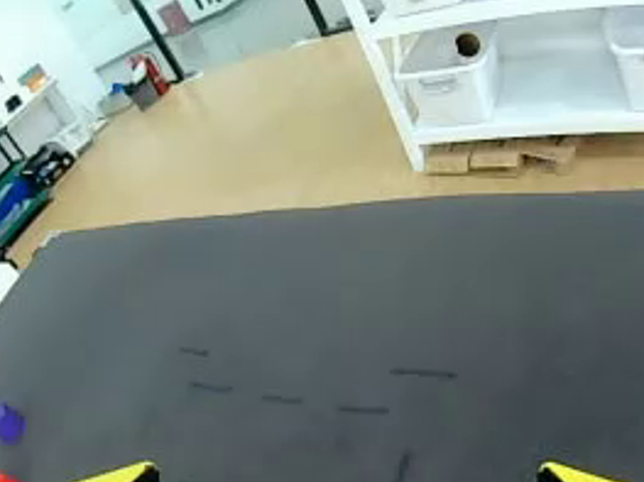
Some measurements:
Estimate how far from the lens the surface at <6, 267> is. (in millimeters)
about 2199 mm
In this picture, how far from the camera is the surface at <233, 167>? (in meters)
about 2.484 m
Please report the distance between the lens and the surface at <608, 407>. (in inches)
about 10.0 in
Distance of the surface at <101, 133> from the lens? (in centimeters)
about 421.4 cm
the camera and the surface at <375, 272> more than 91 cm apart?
no
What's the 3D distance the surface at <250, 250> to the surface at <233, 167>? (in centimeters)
about 202.5 cm
